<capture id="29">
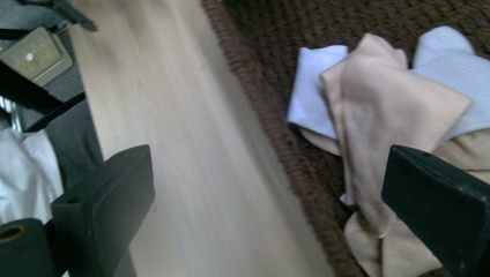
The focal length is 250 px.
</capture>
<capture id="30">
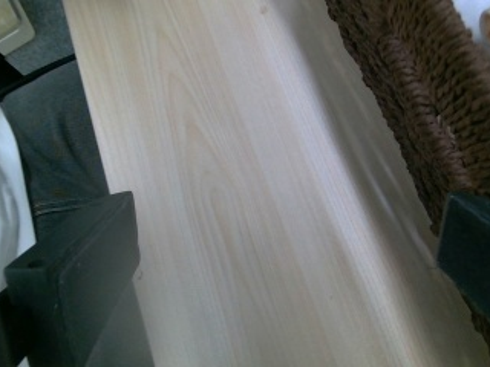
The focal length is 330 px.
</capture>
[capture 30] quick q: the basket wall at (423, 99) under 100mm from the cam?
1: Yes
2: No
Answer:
2
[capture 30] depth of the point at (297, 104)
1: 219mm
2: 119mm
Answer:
1
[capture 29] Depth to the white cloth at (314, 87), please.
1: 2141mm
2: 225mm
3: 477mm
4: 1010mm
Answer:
2
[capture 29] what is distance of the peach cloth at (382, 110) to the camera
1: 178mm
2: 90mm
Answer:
1
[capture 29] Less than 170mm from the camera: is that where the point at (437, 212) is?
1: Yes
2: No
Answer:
1
